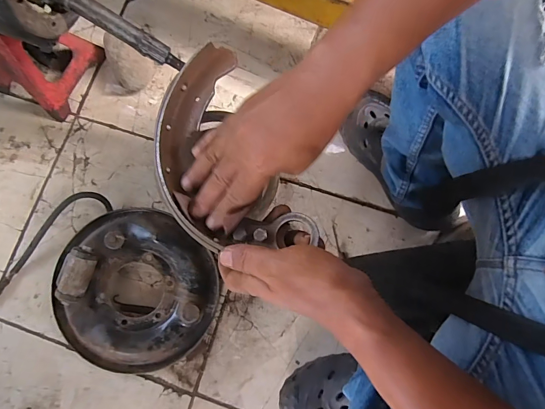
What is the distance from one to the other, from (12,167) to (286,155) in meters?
0.649

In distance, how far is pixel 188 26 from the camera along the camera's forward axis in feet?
2.407

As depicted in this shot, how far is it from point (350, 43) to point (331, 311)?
7.36 inches

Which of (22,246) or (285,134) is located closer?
(285,134)

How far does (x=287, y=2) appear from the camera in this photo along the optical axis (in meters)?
0.600

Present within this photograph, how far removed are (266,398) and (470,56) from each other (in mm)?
571

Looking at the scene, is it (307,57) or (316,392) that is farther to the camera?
(316,392)

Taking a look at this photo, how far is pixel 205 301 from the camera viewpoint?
1.998ft

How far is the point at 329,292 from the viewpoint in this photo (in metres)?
0.251

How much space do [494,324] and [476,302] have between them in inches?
1.11

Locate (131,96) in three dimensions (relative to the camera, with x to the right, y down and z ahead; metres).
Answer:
(-0.284, -0.218, 0.704)

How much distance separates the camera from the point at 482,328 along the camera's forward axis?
0.344 meters

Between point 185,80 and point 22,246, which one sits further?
point 22,246

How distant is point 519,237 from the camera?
0.344m

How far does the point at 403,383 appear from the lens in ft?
0.757

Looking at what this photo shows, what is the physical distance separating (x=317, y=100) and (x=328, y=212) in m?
0.422

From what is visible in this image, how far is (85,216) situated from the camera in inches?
25.93

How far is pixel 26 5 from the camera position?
1.263 ft

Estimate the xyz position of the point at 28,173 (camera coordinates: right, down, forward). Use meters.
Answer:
(-0.473, -0.060, 0.668)

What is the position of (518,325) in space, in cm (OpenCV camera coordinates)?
(21.1, 10.5, 31.5)

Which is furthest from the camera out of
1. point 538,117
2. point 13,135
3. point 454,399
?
point 13,135

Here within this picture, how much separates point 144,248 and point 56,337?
23.0 cm

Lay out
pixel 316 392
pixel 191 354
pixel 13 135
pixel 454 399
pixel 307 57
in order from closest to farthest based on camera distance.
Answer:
pixel 454 399 < pixel 307 57 < pixel 316 392 < pixel 191 354 < pixel 13 135
